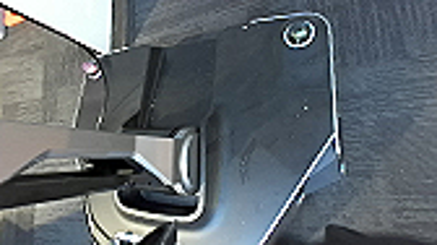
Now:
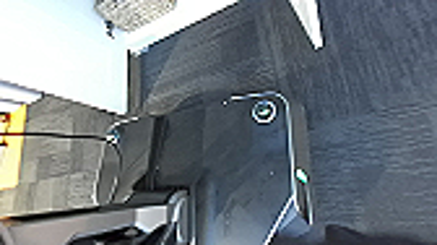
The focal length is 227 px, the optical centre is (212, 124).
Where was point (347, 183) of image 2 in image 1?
[368, 137]
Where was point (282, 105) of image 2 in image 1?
[322, 25]
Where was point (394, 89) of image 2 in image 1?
[433, 33]
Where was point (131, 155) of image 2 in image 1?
[120, 90]
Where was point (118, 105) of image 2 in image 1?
[100, 44]
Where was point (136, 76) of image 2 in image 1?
[123, 13]
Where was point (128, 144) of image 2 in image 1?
[116, 78]
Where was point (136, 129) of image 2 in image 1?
[127, 59]
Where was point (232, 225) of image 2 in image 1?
[252, 170]
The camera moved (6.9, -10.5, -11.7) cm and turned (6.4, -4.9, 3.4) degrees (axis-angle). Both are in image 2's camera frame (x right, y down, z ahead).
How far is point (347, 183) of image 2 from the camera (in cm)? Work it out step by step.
Same point in image 1: (368, 137)
Lens distortion: small
With the camera's turn undone = (368, 137) rotated by (-6.4, 4.9, -3.4) degrees = (402, 154)
Parallax in x = 402 − 347 = 55 px
Pixels from centre = 402 − 212 = 190 px
Depth = (focal length × move right − pixels from centre × move ahead) / parallax = (227 × 6.9 − 190 × (-11.7)) / 55 = (1566.3 − (-2223)) / 55 = 3789.3 / 55 = 68.9 cm
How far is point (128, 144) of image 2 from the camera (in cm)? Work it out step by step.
Same point in image 1: (116, 78)
Lens distortion: small
With the camera's turn undone = (116, 78) rotated by (-6.4, 4.9, -3.4) degrees = (138, 110)
Parallax in y = 110 − 144 = -34 px
Pixels from centre = 110 − 124 = -14 px
Depth = (focal length × move down − pixels from centre × move ahead) / parallax = (227 × (-10.5) − (-14) × (-11.7)) / (-34) = (-2383.5 − 163.8) / (-34) = -2547.3 / (-34) = 74.9 cm
